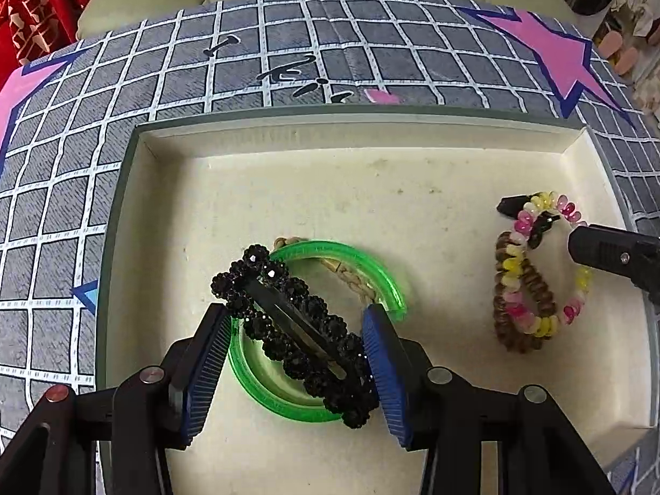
breadth of the black beaded hair clip at (x=294, y=323) (millimetres): 26
the black beaded hair clip at (x=294, y=323) distance to camera (millimetres): 117
